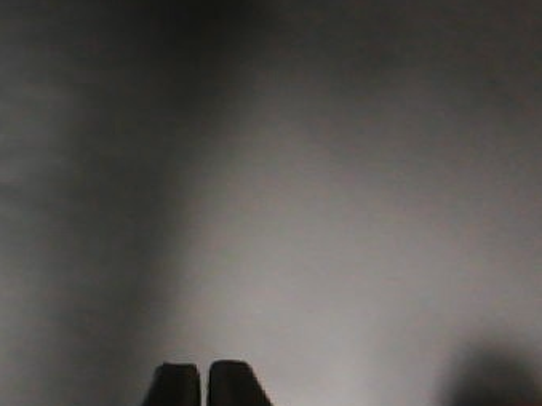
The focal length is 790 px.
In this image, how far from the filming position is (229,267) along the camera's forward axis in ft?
1.256

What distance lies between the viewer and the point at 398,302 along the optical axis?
1.254 ft

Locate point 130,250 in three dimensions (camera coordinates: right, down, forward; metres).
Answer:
(-0.069, 0.023, 0.382)

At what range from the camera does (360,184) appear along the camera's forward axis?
1.245 feet

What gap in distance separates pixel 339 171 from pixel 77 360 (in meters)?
0.158

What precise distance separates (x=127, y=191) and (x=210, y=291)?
6.4 cm

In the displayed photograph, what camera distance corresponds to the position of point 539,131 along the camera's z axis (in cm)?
37.7

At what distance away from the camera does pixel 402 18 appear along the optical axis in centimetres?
37.5

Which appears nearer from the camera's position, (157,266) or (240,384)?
(240,384)

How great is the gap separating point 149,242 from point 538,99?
0.191 meters

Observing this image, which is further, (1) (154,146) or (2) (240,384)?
(1) (154,146)

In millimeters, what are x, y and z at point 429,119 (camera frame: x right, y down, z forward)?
(73, -39, 377)

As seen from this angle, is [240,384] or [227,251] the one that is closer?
[240,384]

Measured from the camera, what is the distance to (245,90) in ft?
1.239

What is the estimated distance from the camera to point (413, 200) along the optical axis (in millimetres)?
379

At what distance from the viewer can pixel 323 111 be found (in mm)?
378

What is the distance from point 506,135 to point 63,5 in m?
0.215

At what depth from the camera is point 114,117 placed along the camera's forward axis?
37.8cm

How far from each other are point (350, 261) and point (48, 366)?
15.8cm

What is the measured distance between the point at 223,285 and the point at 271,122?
0.082 m

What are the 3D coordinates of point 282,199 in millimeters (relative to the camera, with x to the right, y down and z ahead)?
(5, -2, 381)
